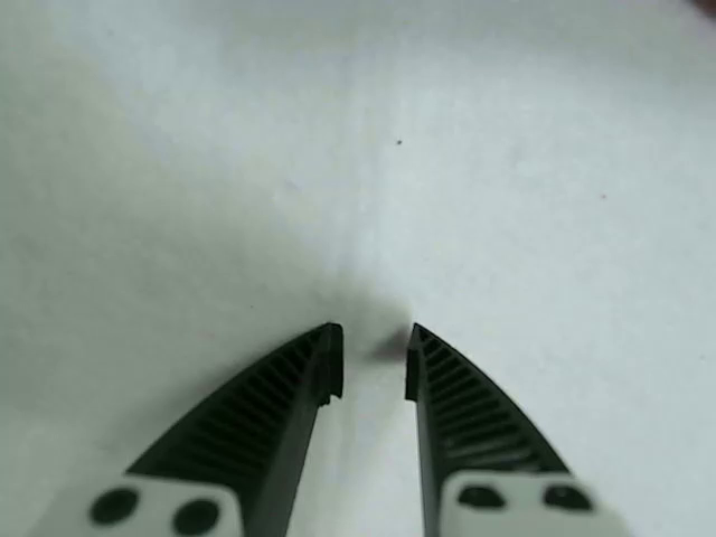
| camera-to-white table at (448, 134) distance (millimeters) | 117 |
| pixel (292, 54) distance to camera (millimeters) | 106 |
| closer: pixel (58, 180) or pixel (538, 396) | pixel (58, 180) |
| distance camera to pixel (173, 465) (millimeters) | 83 |
| depth diff pixel (624, 288) - pixel (497, 454) (millimeters) | 50 |
| depth of pixel (299, 141) (millimeters) | 110 |
